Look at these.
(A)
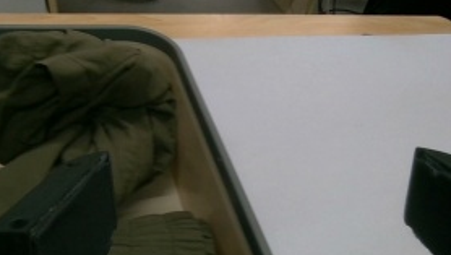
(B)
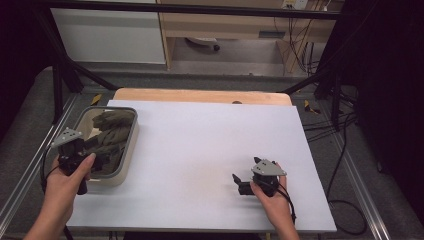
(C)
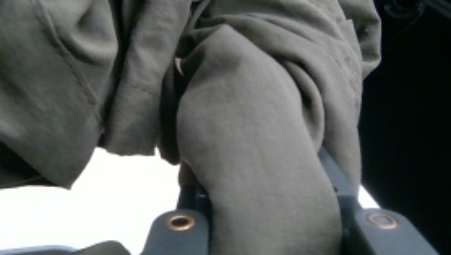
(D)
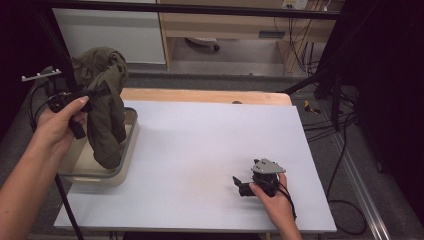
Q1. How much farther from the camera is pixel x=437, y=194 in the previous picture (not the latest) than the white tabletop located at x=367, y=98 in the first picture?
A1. 86.8 centimetres

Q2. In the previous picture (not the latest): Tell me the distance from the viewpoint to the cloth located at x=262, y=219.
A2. 7.8 centimetres

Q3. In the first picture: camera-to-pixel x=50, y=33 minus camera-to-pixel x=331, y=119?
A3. -17.2 centimetres

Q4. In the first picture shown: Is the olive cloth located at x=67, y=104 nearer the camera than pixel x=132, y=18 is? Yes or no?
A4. yes

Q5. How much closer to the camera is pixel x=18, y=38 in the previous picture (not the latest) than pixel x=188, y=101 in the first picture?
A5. 14.0 centimetres

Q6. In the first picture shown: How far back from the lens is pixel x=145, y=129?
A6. 25.1 centimetres

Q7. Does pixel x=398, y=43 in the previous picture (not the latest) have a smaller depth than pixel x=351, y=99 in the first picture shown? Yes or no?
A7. no

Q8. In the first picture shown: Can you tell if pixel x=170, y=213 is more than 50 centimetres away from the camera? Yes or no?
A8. no

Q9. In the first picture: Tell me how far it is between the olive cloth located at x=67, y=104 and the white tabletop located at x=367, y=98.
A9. 34.2 centimetres

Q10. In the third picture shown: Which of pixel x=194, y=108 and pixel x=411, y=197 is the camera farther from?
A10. pixel x=411, y=197

